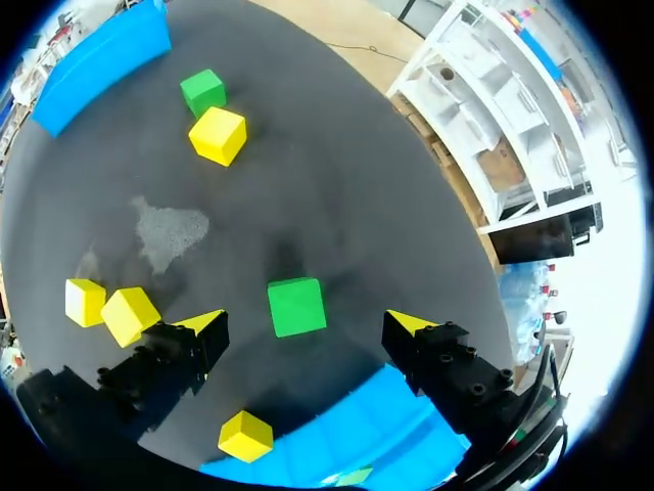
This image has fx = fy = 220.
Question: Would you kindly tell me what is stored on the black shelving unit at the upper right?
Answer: The shelving unit at the upper right is actually white, not black, and it holds some boxes and bins.

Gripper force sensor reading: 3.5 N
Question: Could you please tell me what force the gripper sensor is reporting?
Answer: The gripper force sensor is reporting 3.5 N.

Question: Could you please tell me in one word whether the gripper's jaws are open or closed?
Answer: Open

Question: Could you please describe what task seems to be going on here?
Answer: The robot seems to be picking up coloured cubes from a dark surface, perhaps to sort them into the blue containers.

Question: Which is closer to where the photo was taken from, the surface at (279, 314) or the surface at (311, 168)?
Answer: The surface at (279, 314).

Question: What's the range from the camera to the surface at (217, 383)? In inches, please.
Answer: 4.9 in.

Question: In this image, is the green cube at (297, 308) over 2.7 in away from the camera? True or false?
Answer: True.

